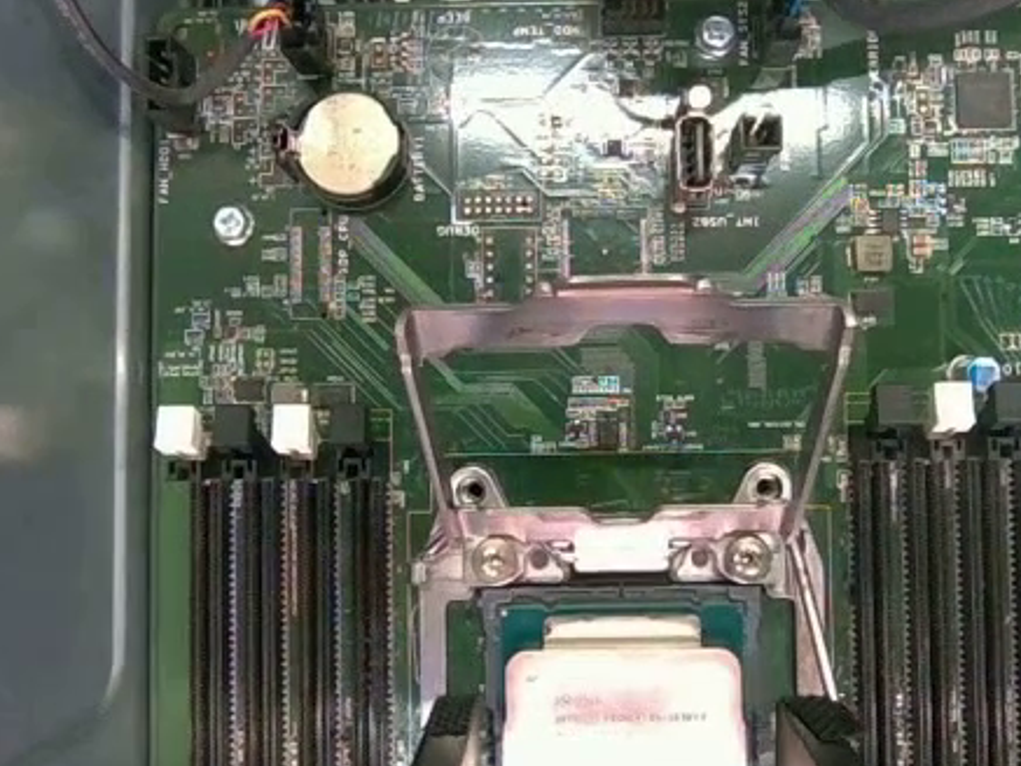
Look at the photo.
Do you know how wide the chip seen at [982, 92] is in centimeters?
1.1 centimetres
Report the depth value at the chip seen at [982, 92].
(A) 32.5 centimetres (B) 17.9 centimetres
B
